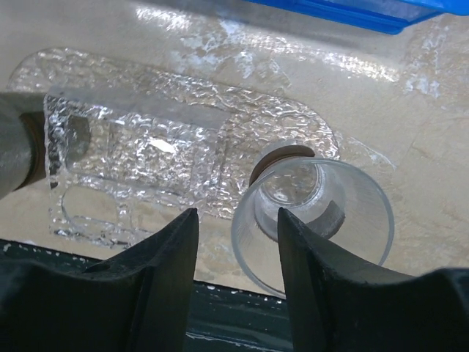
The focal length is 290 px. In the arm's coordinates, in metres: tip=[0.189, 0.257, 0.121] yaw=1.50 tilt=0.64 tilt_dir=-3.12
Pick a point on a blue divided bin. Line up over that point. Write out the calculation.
Blue divided bin: pixel (386, 16)
Where the gripper would land: (248, 170)
Error right in the picture ≈ 0.095 m
Error up in the picture ≈ 0.115 m
Picture right, in the arm's axes = (cos(yaw), sin(yaw)) = (cos(1.50), sin(1.50)) = (0.071, 0.997)
Picture up, in the arm's axes = (-sin(yaw), cos(yaw)) = (-0.997, 0.071)
Move = error right × picture right + error up × picture up = 0.095 × (0.071, 0.997) + 0.115 × (-0.997, 0.071) = (-0.108, 0.103) m
New position = tip + move = (0.189, 0.257) + (-0.108, 0.103) = (0.081, 0.360) m
Length of the move = √((-0.108)² + 0.103²) = 0.149 m
Lined up before moving (within 0.02 m)? 0.149 ≥ 0.02, so no
